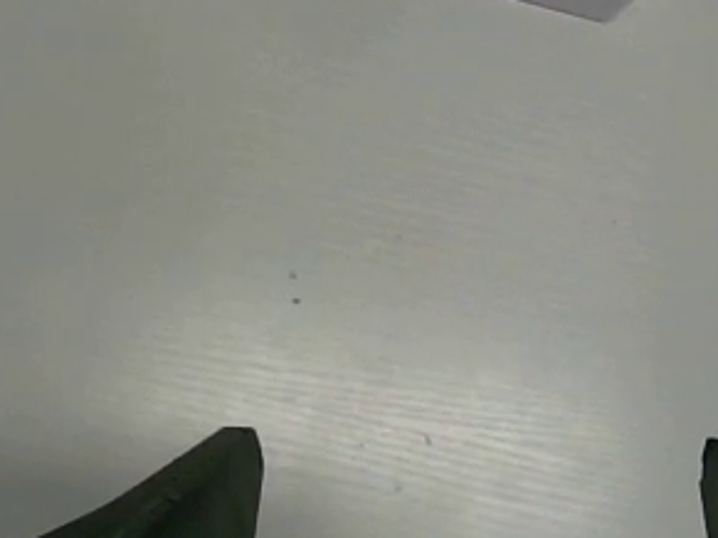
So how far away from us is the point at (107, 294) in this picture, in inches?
Roughly 13.6 inches.
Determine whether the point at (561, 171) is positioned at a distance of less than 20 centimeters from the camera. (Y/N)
N.
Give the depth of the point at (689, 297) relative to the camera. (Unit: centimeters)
Roughly 37.9 centimeters.
